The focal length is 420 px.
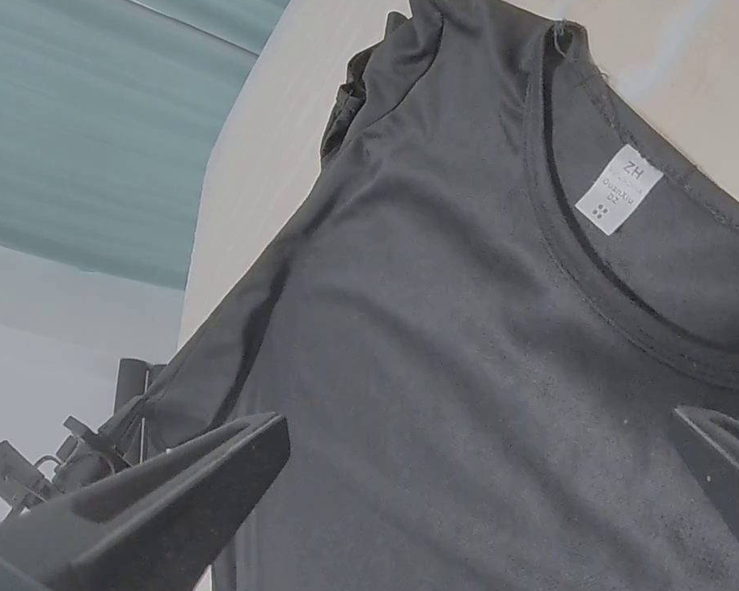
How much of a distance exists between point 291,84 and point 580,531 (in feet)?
2.299

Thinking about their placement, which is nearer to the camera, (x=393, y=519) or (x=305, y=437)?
(x=393, y=519)

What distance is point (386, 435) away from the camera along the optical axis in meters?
0.240

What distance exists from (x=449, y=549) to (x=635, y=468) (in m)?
0.103

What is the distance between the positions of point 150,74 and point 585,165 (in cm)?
185.4

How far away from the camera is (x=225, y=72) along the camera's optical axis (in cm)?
152.3

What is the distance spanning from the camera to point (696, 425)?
72mm

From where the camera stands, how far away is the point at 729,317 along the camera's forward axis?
0.097m

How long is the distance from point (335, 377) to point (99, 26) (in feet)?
5.770

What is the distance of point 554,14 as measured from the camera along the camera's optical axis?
17.7cm

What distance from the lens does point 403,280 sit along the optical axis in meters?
0.247

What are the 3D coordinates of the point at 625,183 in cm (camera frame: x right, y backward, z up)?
(9.4, -13.2, 4.0)

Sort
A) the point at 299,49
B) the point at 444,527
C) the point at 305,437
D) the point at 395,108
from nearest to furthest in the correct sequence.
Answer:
1. the point at 444,527
2. the point at 395,108
3. the point at 305,437
4. the point at 299,49

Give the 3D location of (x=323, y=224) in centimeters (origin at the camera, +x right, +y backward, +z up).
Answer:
(-4.1, -36.6, 6.0)

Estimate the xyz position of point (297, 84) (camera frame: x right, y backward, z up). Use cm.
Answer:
(-12.3, -60.8, 32.1)

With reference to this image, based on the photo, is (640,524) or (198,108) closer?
(640,524)

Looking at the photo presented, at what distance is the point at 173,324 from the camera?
259.1cm

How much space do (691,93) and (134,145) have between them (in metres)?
2.135

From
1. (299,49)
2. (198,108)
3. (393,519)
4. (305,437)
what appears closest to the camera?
(393,519)

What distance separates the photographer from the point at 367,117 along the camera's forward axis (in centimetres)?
31.3

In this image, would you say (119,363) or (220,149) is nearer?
(220,149)

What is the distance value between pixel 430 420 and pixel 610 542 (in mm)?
104

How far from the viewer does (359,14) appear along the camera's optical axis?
1.462 ft
